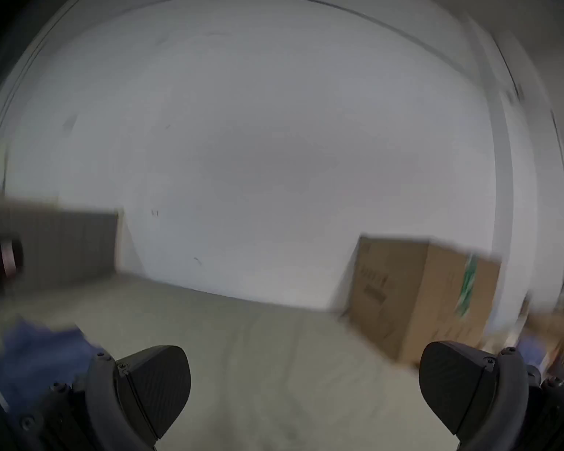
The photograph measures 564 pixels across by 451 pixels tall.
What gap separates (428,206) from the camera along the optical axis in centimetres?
120.5

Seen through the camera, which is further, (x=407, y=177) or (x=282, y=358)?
(x=407, y=177)

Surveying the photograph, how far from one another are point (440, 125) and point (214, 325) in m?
1.984

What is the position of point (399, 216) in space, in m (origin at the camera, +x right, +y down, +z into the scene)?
(0.751, -0.070, 1.196)

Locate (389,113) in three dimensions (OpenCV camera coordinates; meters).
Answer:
(0.719, -0.805, 1.193)

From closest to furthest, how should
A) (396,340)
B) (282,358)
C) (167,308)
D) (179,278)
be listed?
(282,358), (396,340), (167,308), (179,278)

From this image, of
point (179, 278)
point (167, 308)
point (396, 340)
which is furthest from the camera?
point (179, 278)

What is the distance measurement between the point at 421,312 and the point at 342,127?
1.120 metres

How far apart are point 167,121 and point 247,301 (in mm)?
1227

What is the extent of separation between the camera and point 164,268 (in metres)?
1.129

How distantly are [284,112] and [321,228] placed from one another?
75.0 cm

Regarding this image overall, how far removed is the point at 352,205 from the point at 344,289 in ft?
1.674

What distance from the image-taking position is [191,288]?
3.738 ft

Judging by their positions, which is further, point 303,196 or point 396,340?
point 303,196

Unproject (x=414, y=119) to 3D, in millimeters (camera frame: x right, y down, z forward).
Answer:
(945, -811, 1197)

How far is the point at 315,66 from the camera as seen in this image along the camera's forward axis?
3.859 ft

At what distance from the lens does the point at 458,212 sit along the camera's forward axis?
3.999 ft

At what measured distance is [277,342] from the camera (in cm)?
66.4

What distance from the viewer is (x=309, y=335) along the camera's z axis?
2.386ft

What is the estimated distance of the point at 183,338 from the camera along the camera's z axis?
1.996 feet

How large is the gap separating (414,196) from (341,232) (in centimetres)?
58.9

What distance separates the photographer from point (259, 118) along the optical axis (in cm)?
116.0

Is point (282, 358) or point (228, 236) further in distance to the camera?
point (228, 236)
